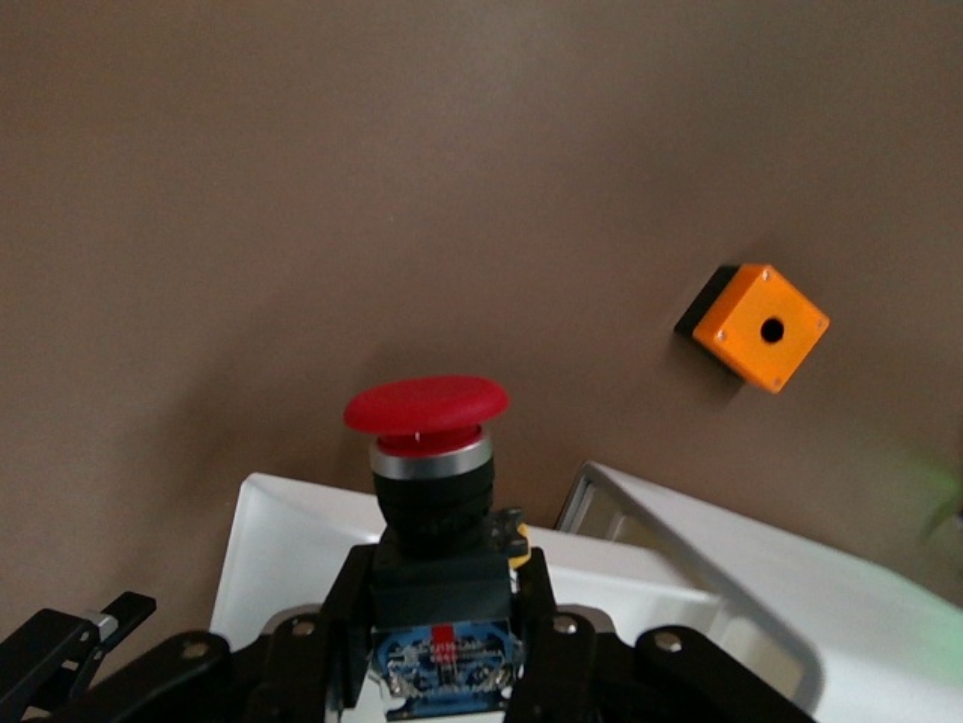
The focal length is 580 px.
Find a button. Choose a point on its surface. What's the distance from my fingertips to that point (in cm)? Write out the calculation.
Where the fingertips would meet: at (446, 576), depth ≈ 16.4 cm
Button: at (429, 411), depth ≈ 13.8 cm
Ahead = object depth - fingertip depth = 13.8 - 16.4 = -2.6 cm
Right of the fingertips ≈ -0.2 cm
Down from the fingertips ≈ -4.8 cm
Total distance = √(ahead² + right² + down²) = √((-2.6)² + (-0.2)² + (-4.8)²) = 5.5 cm
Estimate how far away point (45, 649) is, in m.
0.308
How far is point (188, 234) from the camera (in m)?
0.427
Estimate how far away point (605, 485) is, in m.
0.466
